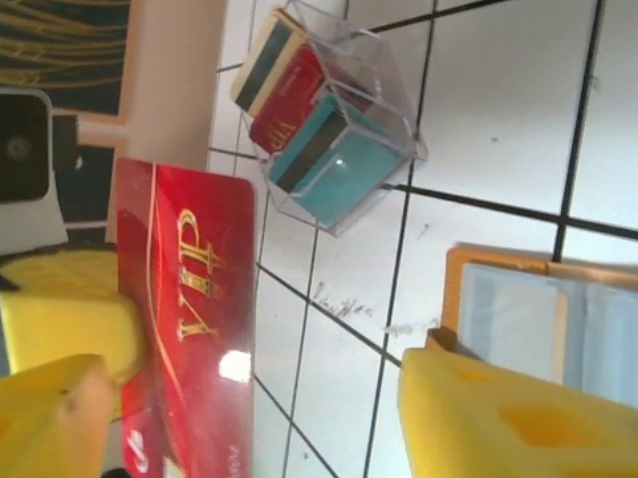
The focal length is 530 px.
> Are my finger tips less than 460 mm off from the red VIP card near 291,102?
Yep.
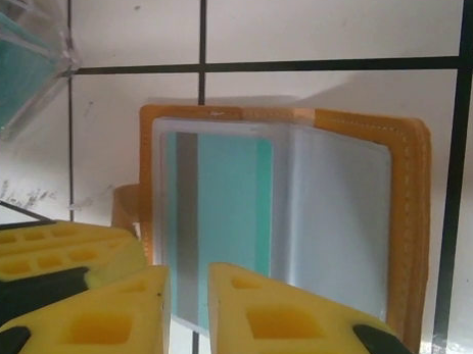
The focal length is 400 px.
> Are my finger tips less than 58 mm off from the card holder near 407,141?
Nope.
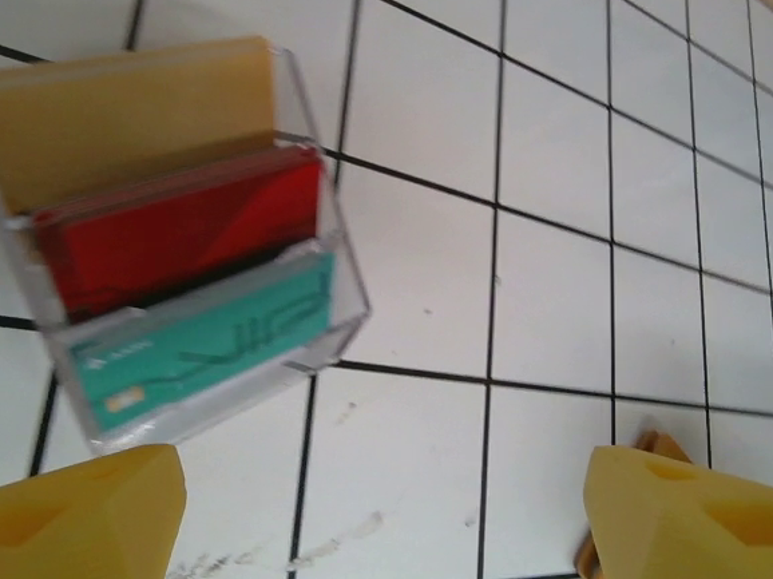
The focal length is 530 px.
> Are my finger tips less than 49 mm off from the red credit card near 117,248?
Nope.
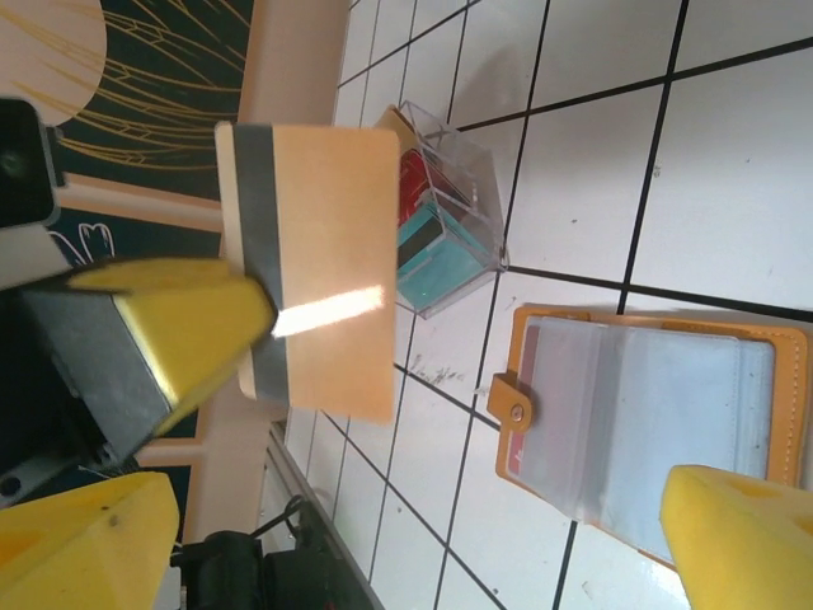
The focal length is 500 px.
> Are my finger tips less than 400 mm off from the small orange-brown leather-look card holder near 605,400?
Yep.
